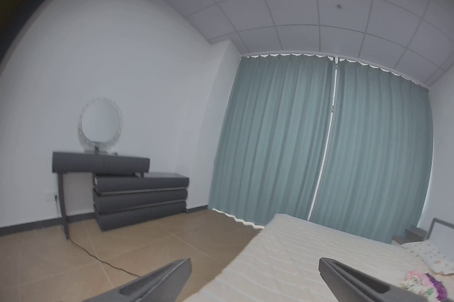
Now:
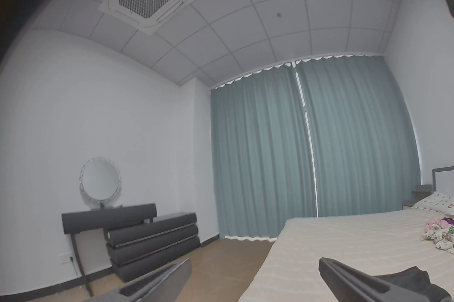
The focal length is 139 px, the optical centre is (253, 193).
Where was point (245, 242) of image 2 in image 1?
[230, 219]
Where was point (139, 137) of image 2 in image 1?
[152, 87]
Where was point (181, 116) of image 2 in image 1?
[203, 76]
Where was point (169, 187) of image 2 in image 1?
[169, 145]
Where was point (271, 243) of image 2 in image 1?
[255, 230]
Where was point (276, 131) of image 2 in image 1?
[295, 120]
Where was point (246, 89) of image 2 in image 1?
[278, 68]
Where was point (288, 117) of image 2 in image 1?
[312, 111]
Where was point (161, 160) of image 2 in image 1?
[168, 115]
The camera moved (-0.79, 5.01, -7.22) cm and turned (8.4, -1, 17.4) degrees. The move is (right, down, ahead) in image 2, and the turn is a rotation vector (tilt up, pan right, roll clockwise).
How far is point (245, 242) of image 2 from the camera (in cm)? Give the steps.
In image 1: (230, 219)
Lens distortion: small
Without the rotation = (230, 219) rotated by (-8.4, 1, -17.4) degrees = (244, 246)
Disparity in y = 246 - 242 = 4 px, too small to triangulate
Depth ~ 216.6 cm
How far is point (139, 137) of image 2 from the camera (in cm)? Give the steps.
In image 1: (152, 87)
Lens distortion: too large to triangulate
Depth ~ 149.7 cm
